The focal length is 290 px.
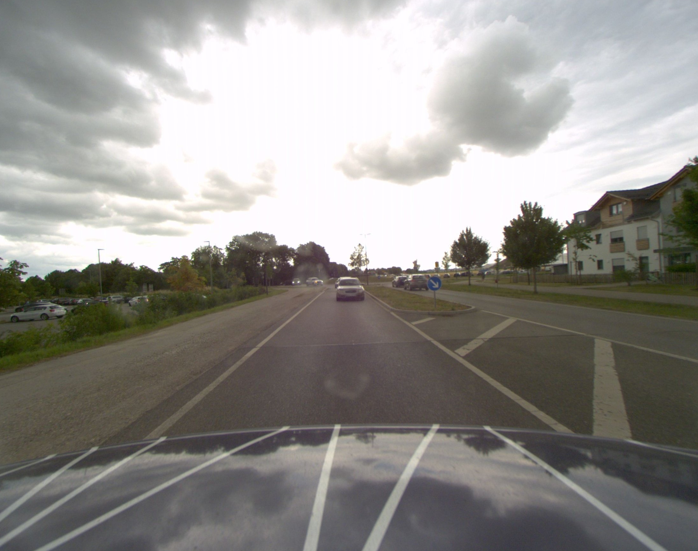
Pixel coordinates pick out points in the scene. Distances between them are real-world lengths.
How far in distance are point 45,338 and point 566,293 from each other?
29.8m

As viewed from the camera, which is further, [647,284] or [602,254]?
[602,254]

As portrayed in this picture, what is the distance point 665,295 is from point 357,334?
21199mm

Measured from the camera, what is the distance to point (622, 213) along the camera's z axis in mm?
30744

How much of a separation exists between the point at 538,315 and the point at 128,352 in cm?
1331

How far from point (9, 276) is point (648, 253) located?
44.7 metres

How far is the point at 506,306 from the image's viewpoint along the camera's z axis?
1400cm

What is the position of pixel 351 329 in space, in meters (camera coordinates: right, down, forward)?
(0.04, 1.67, 8.94)

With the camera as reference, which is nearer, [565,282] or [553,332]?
[553,332]

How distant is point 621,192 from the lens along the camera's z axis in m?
31.1

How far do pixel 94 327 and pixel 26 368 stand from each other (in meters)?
7.53

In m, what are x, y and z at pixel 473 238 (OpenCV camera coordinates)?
(13.99, -4.17, 33.54)

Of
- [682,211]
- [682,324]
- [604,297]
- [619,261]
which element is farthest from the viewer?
[619,261]

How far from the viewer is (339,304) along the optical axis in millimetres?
16674

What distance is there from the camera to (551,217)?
73.3 ft

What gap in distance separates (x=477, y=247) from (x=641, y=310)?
20427 millimetres

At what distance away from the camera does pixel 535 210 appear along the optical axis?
73.0ft

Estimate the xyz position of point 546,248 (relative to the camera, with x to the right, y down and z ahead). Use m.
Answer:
(13.84, -1.90, 21.04)

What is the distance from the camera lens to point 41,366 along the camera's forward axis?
6708 millimetres

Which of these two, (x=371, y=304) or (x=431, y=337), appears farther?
(x=371, y=304)

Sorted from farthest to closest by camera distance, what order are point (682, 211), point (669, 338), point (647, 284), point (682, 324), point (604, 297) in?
1. point (647, 284)
2. point (604, 297)
3. point (682, 211)
4. point (682, 324)
5. point (669, 338)

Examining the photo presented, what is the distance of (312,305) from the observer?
54.9ft

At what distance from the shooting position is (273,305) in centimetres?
1931
